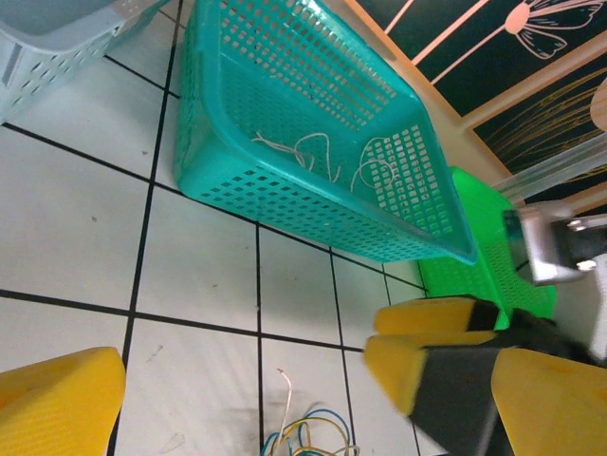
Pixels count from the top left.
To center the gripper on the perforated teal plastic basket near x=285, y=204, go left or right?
left

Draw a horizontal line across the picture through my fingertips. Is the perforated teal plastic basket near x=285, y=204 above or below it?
above

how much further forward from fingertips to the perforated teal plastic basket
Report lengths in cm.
20.1

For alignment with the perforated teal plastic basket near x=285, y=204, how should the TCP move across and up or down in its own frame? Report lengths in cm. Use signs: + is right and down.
(-1.6, 4.0)

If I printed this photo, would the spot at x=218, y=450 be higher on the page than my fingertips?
no

